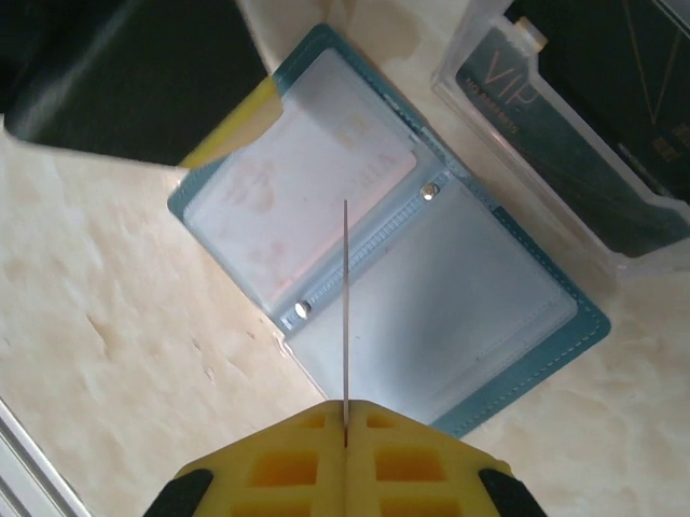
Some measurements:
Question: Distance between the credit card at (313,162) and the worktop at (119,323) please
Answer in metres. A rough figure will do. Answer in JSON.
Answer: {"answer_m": 0.13}

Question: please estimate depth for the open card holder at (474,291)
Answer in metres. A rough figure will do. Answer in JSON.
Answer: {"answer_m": 0.15}

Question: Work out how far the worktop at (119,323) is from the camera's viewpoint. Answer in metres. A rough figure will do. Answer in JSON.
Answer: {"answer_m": 0.21}

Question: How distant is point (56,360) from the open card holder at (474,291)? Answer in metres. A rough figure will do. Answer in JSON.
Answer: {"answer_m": 0.22}

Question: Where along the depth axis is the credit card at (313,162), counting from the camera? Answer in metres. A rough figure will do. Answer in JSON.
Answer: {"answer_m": 0.17}

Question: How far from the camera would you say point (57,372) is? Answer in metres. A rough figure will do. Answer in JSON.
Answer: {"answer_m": 0.23}

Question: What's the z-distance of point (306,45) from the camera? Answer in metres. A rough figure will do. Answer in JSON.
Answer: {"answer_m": 0.17}

